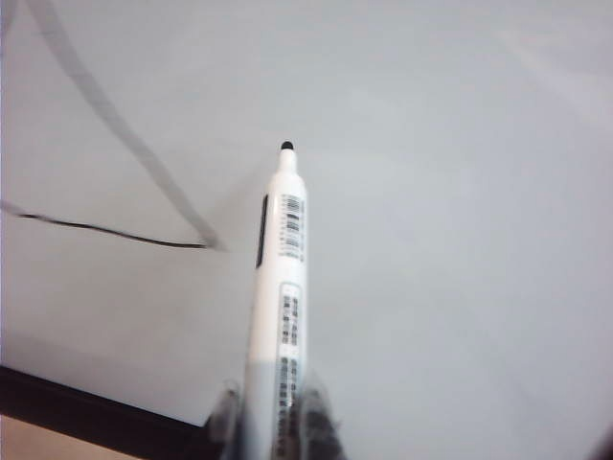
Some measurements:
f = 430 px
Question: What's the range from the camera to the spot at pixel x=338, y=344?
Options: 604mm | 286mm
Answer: 286mm

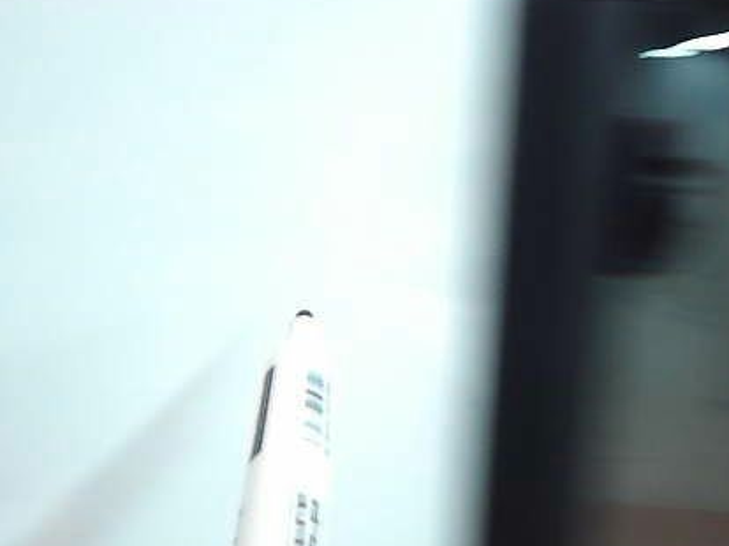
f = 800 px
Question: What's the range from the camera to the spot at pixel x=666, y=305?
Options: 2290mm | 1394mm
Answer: 2290mm

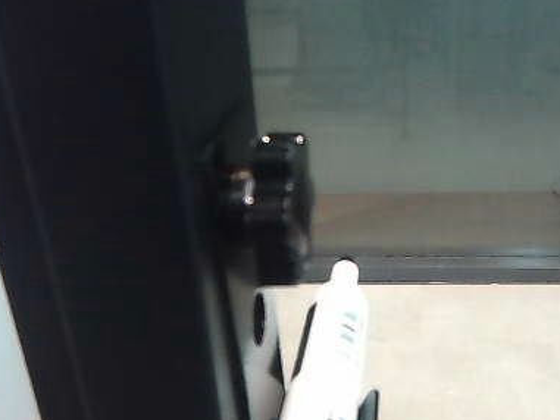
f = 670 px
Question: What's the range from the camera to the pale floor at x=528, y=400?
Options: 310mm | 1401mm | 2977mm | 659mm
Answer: 1401mm

